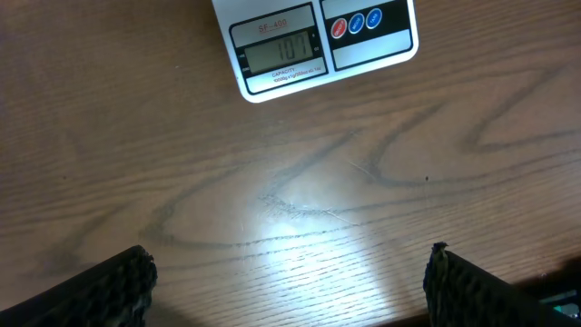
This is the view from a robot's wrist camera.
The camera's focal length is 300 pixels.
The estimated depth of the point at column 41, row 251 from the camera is 271 millimeters.
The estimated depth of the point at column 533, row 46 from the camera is 259 millimeters.
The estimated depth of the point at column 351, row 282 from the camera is 288 millimeters.
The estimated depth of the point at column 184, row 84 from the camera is 253 millimeters.
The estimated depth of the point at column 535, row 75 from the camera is 263 millimeters.
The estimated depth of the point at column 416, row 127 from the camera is 267 millimeters.
